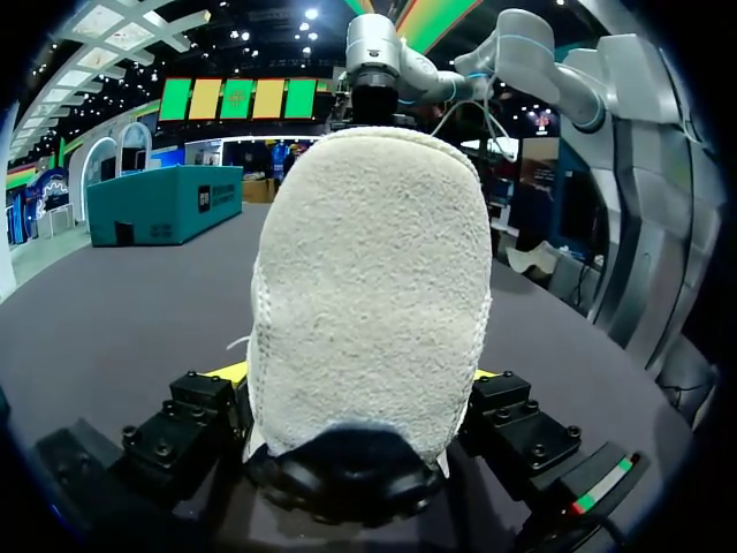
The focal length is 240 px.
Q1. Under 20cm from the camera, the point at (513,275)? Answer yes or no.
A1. No

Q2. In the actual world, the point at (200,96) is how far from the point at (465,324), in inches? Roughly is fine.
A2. 249in

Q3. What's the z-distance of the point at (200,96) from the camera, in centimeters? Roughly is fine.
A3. 341cm

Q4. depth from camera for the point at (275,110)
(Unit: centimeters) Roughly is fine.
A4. 413cm

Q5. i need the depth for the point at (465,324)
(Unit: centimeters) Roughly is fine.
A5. 5cm

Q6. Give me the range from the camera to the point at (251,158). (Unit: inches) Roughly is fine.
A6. 168in

